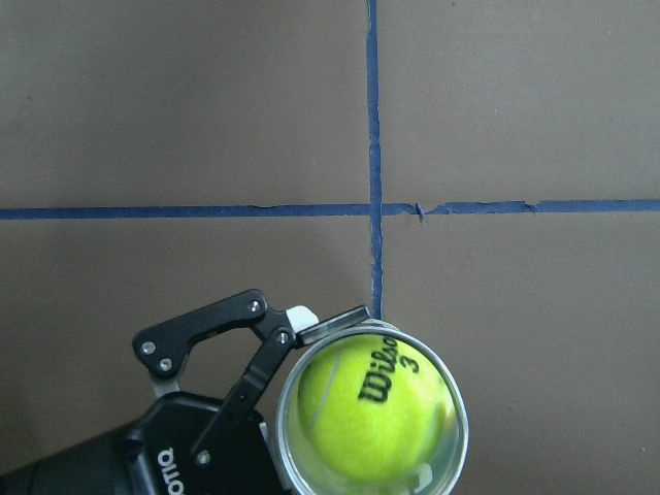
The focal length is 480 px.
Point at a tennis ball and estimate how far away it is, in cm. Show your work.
Location: (372, 438)
Opposite edges: (317, 354), (424, 460)
Apparent span = √((424 − 317)² + (460 − 354)²) = 151 px
True span ≈ 6.1 cm
Depth = focal length × true span ÷ apparent span = 480 × 6.1 ÷ 151 = 19.4 cm
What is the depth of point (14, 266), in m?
0.425
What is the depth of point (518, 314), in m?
0.390
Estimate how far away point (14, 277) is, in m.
0.424
